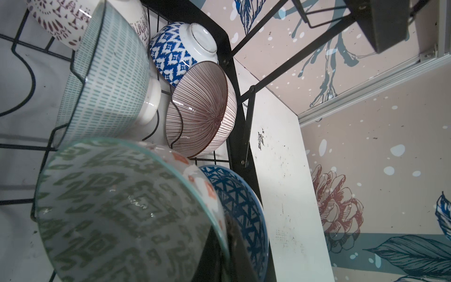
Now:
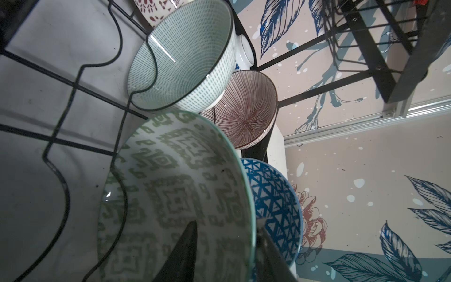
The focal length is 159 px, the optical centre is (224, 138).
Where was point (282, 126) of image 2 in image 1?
[294, 104]
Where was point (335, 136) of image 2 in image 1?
[360, 100]
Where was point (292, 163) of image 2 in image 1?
[313, 142]
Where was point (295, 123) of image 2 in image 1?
[307, 97]
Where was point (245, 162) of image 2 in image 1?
[208, 169]
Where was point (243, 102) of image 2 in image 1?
[211, 98]
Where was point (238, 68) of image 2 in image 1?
[194, 63]
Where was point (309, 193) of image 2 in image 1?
[337, 173]
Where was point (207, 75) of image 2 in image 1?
[80, 98]
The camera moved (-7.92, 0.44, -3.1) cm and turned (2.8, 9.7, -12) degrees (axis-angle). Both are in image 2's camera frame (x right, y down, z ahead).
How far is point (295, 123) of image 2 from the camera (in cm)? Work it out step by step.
Same point in image 1: (307, 97)
Lens distortion: small
Without the rotation = (307, 97) rotated by (-2.8, -9.7, 12) degrees = (280, 122)
Parallax in x = 280 - 295 = -15 px
Pixels from centre = 280 - 224 = 56 px
Depth = (focal length * move right - pixels from centre * move ahead) / parallax = (159 * (-7.92) - 56 * (-3.1)) / (-15) = (-1259.28 - (-173.6)) / (-15) = -1085.68 / (-15) = 72.4 cm
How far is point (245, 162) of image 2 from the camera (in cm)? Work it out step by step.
Same point in image 1: (208, 169)
Lens distortion: small
Without the rotation = (208, 169) rotated by (-2.8, -9.7, 12) degrees = (173, 171)
Parallax in x = 173 - 245 = -72 px
Pixels from centre = 173 - 224 = -51 px
Depth = (focal length * move right - pixels from centre * move ahead) / parallax = (159 * (-7.92) - (-51) * (-3.1)) / (-72) = (-1259.28 - 158.1) / (-72) = -1417.38 / (-72) = 19.7 cm
